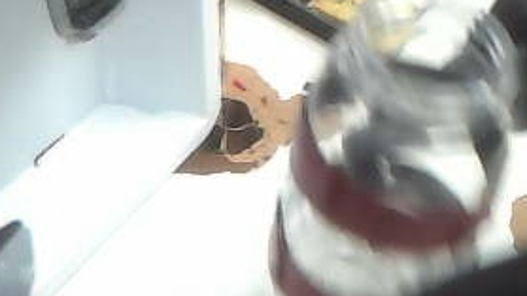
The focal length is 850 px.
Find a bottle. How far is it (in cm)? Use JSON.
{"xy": [399, 146], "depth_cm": 22.3}
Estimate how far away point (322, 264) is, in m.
0.245
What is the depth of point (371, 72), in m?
0.231
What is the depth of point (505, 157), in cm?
24.3
